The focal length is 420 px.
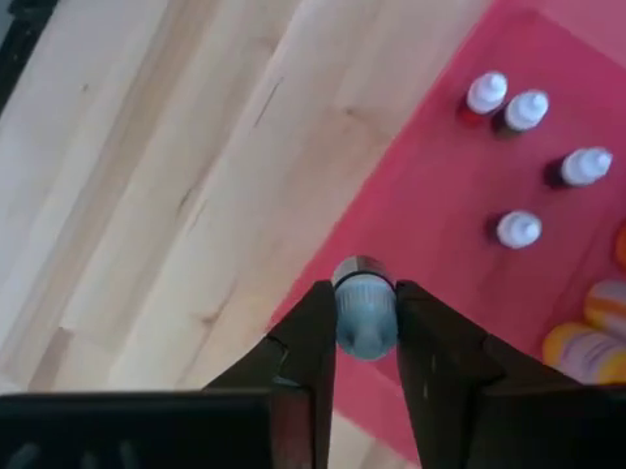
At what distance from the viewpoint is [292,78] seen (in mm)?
260

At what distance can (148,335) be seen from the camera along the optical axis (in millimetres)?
270

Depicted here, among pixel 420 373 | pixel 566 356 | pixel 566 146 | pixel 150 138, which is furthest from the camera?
pixel 150 138

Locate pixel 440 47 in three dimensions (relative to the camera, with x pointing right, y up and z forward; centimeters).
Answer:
(7.6, 11.2, 25.0)

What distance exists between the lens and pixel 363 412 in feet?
0.839

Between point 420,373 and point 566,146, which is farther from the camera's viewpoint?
point 566,146

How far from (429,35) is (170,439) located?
0.878 feet

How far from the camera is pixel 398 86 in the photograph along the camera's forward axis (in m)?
0.253

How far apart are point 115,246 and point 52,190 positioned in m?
0.055

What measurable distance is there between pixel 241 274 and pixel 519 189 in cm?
17.5

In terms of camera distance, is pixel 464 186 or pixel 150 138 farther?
pixel 150 138

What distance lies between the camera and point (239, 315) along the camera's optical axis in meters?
0.264

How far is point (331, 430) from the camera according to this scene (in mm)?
258

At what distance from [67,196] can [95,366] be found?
0.361 ft

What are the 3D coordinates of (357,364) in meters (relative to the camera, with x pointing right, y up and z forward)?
(0.027, -0.078, 0.256)

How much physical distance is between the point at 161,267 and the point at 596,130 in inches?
10.86

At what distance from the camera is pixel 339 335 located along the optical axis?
0.095 metres

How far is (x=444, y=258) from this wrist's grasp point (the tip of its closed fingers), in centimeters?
15.5

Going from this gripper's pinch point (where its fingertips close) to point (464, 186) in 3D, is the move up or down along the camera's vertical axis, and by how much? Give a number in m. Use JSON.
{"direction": "up", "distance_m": 0.046}

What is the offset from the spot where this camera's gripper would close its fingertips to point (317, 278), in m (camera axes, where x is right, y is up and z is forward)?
(-0.013, -0.008, 0.149)

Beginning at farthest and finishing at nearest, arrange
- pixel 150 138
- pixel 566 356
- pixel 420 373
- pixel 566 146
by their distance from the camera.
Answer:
pixel 150 138 > pixel 566 146 > pixel 566 356 > pixel 420 373

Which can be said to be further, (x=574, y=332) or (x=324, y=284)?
(x=574, y=332)

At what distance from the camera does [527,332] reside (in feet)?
0.806

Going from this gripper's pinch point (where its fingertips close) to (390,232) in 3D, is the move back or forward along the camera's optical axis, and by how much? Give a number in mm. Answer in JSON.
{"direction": "forward", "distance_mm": 145}

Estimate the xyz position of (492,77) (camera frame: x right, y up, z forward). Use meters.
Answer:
(0.090, 0.079, 0.208)

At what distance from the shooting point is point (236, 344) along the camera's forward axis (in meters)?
0.264

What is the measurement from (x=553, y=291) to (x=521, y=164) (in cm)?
7.7
